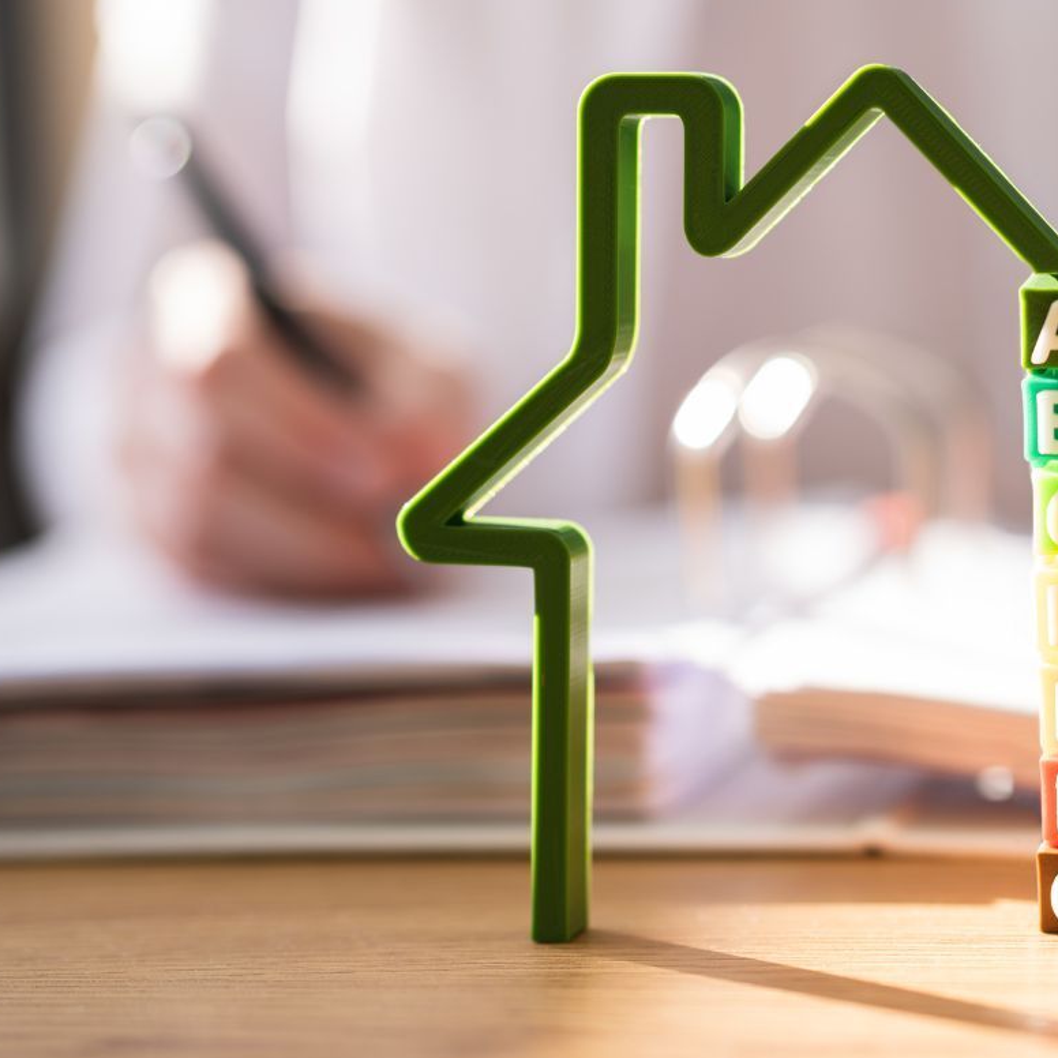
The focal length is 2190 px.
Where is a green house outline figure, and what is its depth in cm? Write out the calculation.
Location: (610, 355)
Edge pixels: (532, 931), (865, 67)
Span in the image = √((865 - 532)² + (931 - 67)²) = 926 px
Physical span ≈ 15.9 cm
Depth = focal length × physical span / span in the image = 2190 × 15.9 / 926 = 37.6 cm
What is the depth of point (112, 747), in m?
0.455
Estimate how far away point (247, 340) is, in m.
0.665
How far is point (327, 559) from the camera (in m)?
0.658
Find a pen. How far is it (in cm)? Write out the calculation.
Location: (228, 229)
Edge pixels: (147, 119), (346, 393)
Span in the image = √((346 - 147)² + (393 - 119)²) = 339 px
Physical span ≈ 9.2 cm
Depth = focal length × physical span / span in the image = 2190 × 9.2 / 339 = 59.4 cm
